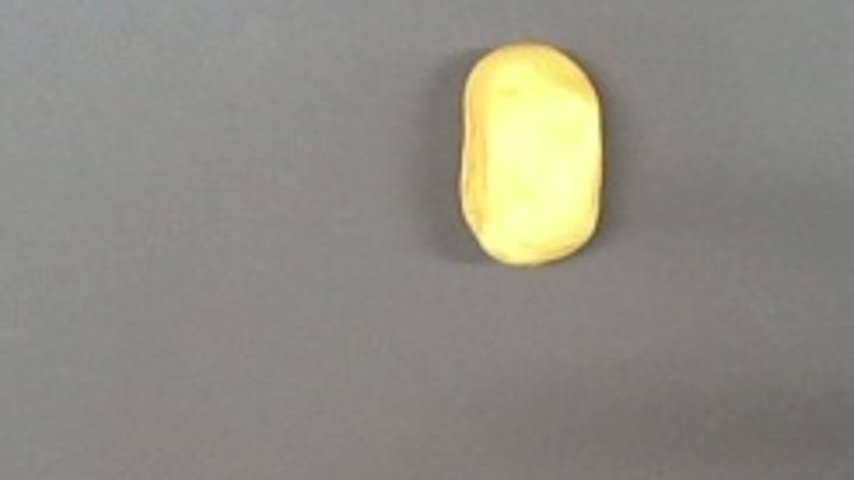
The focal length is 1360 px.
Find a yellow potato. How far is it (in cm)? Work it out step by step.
Position in the image: (526, 99)
Opposite edges: (532, 43), (532, 264)
Size in pixels = 264 − 43 = 221 px
Real size ≈ 9.0 cm
Distance from the camera = focal length × real size ÷ size in pixels = 1360 × 9.0 ÷ 221 = 55.4 cm
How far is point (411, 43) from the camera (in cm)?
58.9
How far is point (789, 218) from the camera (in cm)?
60.0
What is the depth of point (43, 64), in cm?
59.4
